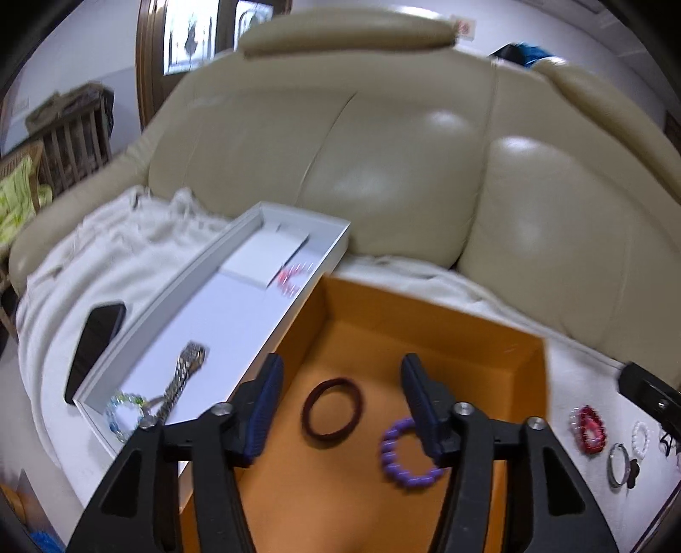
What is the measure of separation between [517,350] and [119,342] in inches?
14.09

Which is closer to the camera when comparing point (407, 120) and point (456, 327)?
point (456, 327)

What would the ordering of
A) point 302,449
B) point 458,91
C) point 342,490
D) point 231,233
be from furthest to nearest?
1. point 458,91
2. point 231,233
3. point 302,449
4. point 342,490

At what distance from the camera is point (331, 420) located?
0.181 m

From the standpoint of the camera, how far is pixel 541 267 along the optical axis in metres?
0.264

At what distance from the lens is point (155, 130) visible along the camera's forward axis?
20.23 inches

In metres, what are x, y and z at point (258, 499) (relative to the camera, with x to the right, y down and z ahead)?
(-0.060, 0.151, 0.138)

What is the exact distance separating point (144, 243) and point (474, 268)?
489 millimetres

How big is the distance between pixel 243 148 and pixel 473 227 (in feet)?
1.251

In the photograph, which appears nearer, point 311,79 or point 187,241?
point 187,241

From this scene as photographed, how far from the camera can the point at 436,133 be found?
1.015 feet

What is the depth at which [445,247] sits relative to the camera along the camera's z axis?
32.8 centimetres

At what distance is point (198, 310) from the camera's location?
0.250 metres

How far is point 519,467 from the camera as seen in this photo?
5.2 centimetres

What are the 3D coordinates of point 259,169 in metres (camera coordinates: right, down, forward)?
(-0.126, -0.189, 0.361)

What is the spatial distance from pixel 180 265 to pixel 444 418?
0.350 metres

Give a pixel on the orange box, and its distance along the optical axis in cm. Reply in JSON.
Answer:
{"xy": [426, 323], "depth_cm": 20.4}

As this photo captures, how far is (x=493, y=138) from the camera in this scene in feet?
1.018
